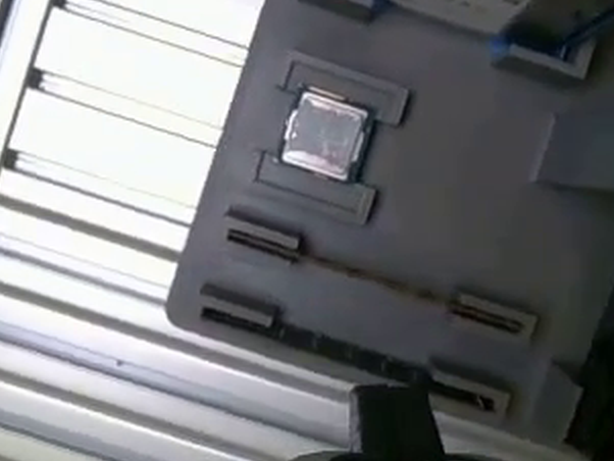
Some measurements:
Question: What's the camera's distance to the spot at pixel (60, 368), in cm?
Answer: 39cm

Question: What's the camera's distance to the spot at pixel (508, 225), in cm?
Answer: 37cm

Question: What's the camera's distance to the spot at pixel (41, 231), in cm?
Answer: 38cm

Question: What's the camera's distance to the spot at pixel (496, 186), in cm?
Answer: 37cm

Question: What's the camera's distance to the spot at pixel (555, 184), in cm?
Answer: 35cm

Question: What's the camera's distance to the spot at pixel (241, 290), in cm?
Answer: 37cm

